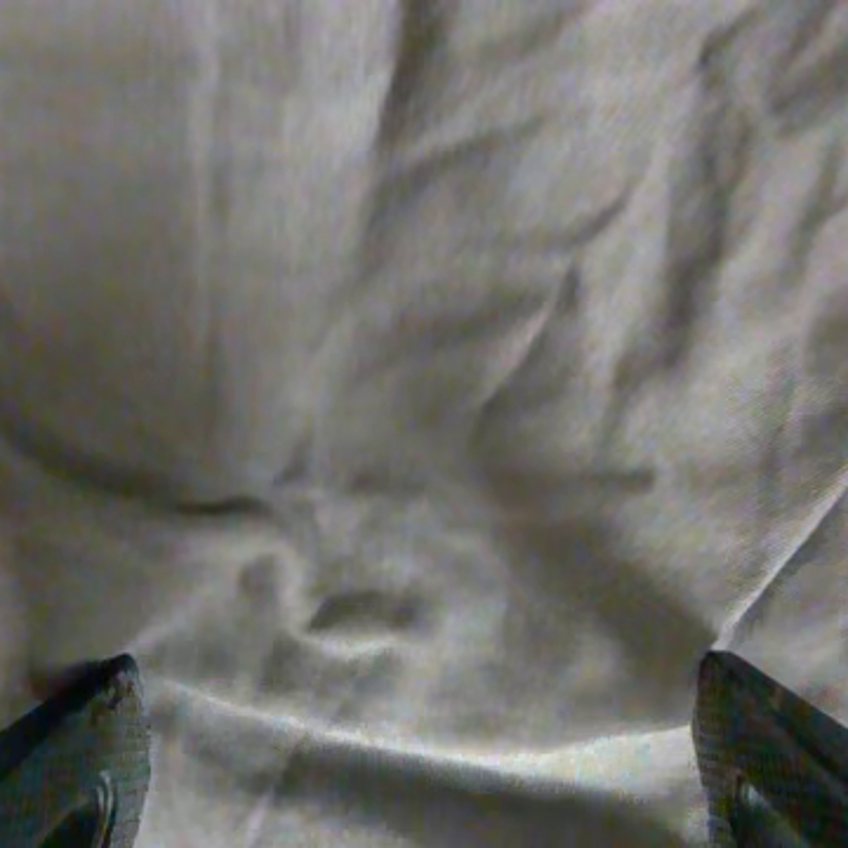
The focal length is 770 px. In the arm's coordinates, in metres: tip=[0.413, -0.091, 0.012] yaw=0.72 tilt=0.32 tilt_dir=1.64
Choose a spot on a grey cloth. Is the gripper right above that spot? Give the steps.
Grey cloth: at (411, 361)
Going straight down, the gripper lands at: (392, 620)
Offset right in the picture ≈ 0.003 m
Offset up in the picture ≈ 0.040 m
Picture right, in the arm's axes = (cos(yaw), sin(yaw)) = (cos(0.72), sin(0.72)) = (0.752, 0.659)
Picture up, in the arm's axes = (-sin(yaw), cos(yaw)) = (-0.659, 0.752)
Move = offset right × picture right + offset up × picture up = 0.003 × (0.752, 0.659) + 0.040 × (-0.659, 0.752) = (-0.024, 0.032) m
Target = tip + move = (0.413, -0.091) + (-0.024, 0.032) = (0.389, -0.059) m
Length of the move = √((-0.024)² + 0.032²) = 0.040 m
Lined up (within 0.02 m)? 0.040 ≥ 0.02, so no
